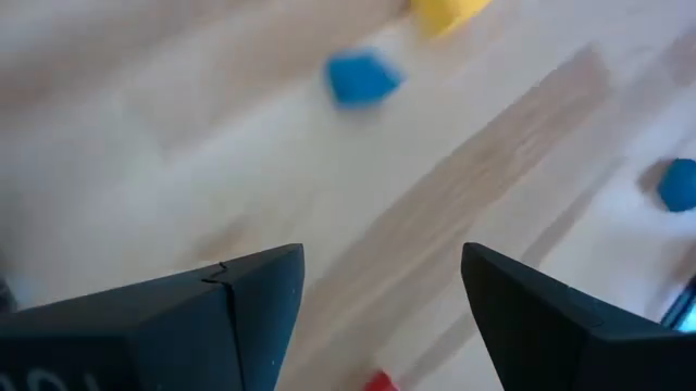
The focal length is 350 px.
> how far do the fingers have to go forward to get to the blue block seen at (678, 184)
Still 18.6 cm.
> What's the horizontal offset of the blue block seen at (678, 184) from the tool tip in this view?
I'd say 26.5 cm to the right.
